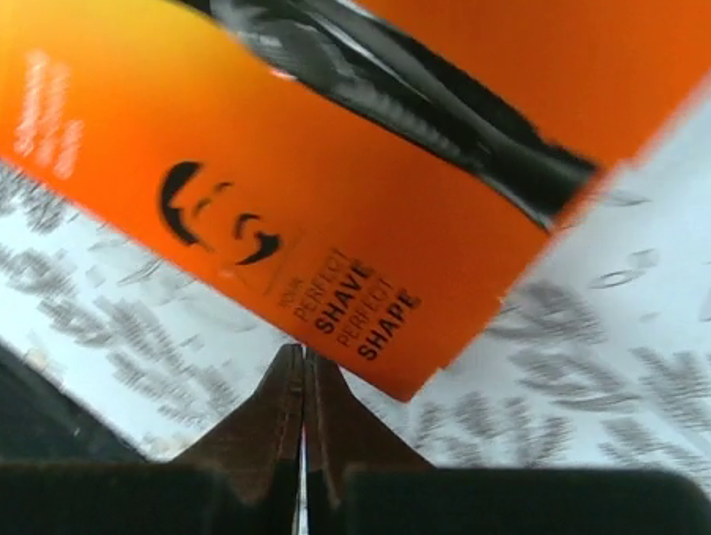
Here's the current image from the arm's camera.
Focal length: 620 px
Point (205, 513) lies at roughly 3.3 cm from the camera.
Between point (681, 265) and point (314, 26), the one closer to the camera is point (314, 26).
From point (264, 204) to point (314, 26) it is 3.2 cm.
In camera coordinates, point (565, 223) has a depth of 9.5 cm.
